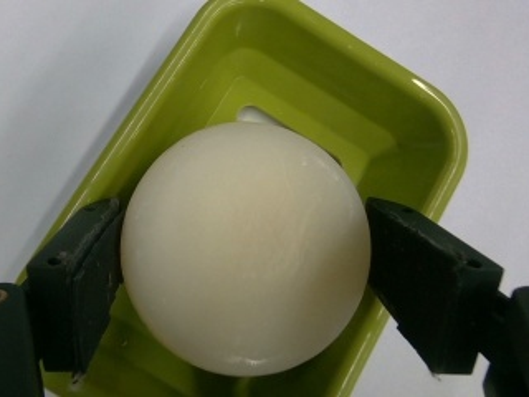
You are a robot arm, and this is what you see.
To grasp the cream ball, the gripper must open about 56 mm.
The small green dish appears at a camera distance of 126 mm.
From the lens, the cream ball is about 76 mm away.
